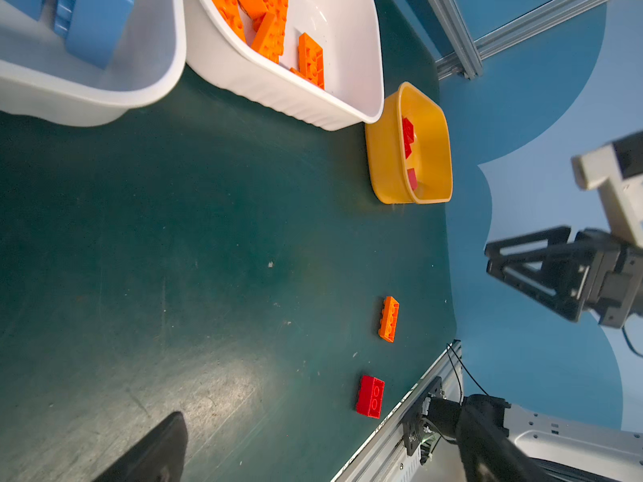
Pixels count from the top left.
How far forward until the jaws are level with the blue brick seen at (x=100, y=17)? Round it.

11 cm in the pointing direction.

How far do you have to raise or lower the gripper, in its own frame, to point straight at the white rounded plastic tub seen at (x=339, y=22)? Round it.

Move 18 cm up.

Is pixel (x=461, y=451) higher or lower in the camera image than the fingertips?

In the camera image, pixel (x=461, y=451) appears lower than the fingertips.

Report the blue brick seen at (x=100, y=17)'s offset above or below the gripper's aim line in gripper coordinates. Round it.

Go 13 cm up.

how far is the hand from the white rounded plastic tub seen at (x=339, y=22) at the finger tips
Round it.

My estimate: 41 cm.

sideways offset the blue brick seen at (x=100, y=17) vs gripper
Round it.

Close to 11 cm left.

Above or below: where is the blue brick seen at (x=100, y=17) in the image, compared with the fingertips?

The blue brick seen at (x=100, y=17) appears above the fingertips in the image.

